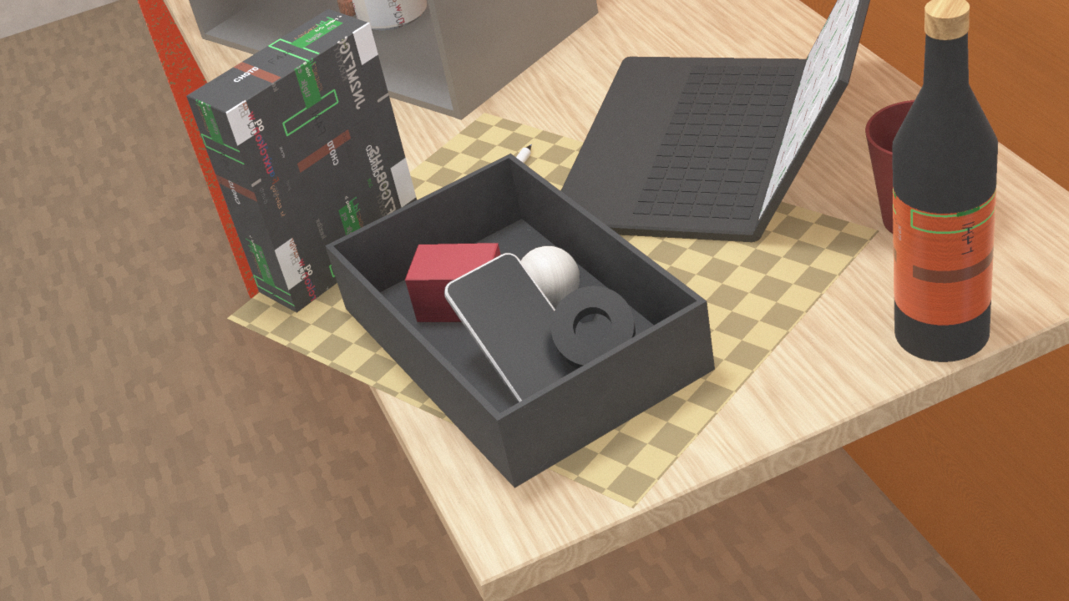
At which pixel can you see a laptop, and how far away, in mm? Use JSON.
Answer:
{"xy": [711, 137], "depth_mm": 1443}

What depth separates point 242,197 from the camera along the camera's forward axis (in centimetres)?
129.1

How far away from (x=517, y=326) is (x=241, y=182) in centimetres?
28.1

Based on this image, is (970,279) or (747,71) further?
(747,71)

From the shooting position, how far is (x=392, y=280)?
135.7 cm

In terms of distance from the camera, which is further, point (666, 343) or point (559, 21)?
point (559, 21)

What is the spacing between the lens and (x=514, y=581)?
1082 millimetres

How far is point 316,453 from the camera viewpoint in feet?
8.445

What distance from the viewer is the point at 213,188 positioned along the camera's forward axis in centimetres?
278.8

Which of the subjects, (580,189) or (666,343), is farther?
(580,189)

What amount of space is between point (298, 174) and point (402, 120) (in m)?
0.312

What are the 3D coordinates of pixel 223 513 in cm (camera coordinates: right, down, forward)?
(-53.7, 36.8, 249.7)

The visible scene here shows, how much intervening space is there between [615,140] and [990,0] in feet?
1.403

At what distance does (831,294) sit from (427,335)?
358 mm

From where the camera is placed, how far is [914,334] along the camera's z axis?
1163 mm

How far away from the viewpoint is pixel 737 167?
4.582ft

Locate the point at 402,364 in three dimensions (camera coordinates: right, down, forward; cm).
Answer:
(-11.5, 5.6, 126.0)

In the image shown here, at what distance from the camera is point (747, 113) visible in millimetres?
1467
